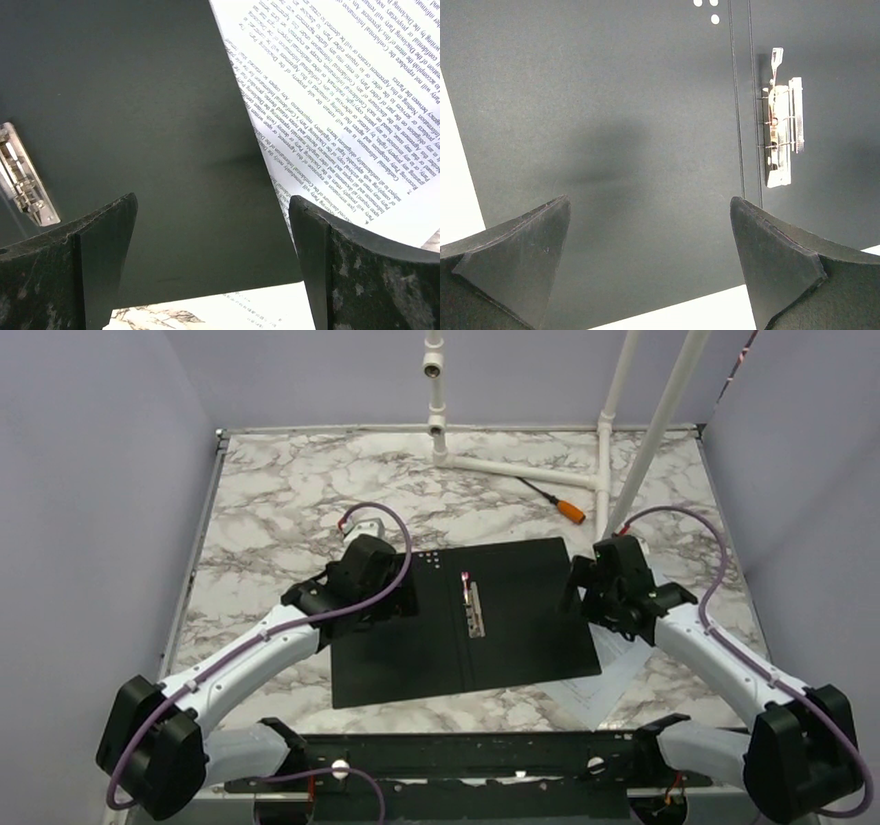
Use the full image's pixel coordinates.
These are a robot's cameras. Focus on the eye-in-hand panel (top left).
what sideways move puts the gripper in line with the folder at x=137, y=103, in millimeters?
58 millimeters left
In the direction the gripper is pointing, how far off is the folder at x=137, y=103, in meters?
0.088 meters
